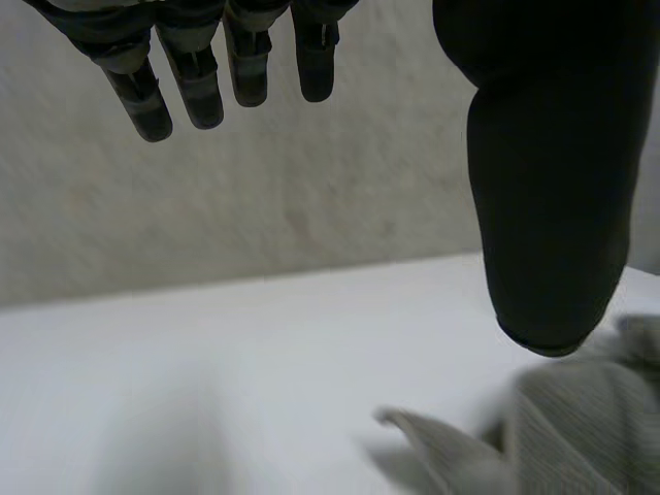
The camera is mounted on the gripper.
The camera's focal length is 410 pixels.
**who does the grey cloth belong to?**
i can't tell from the photo who owns it.

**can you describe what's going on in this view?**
a black robot hand reaches down from the top of the frame, with four fingertips on the left and a big thumb-like digit on the right. below it is a plain white surface with some crumpled grey fabric in the lower right corner. behind that is a blurry grey-beige background.

**Is the towel @ <578, 434> less than 71 cm from the camera? (yes/no)**
yes

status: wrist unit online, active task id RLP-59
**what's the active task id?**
it's RLP-59

